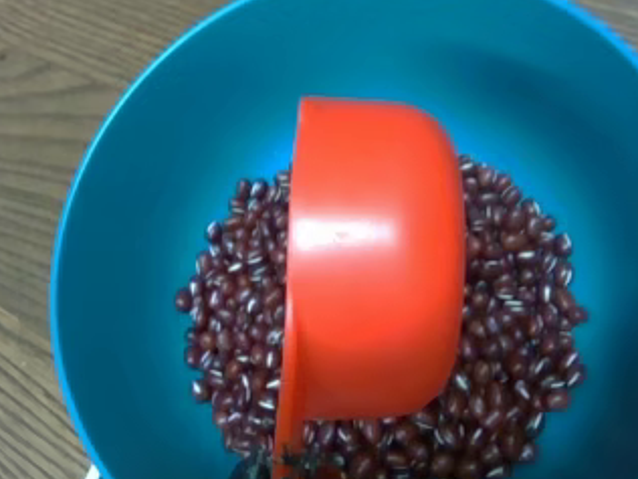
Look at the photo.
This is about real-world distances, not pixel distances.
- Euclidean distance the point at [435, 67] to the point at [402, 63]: 10 millimeters
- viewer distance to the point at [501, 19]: 184 millimeters
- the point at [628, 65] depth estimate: 160 millimeters
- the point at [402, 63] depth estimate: 213 millimeters
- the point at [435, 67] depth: 211 millimeters
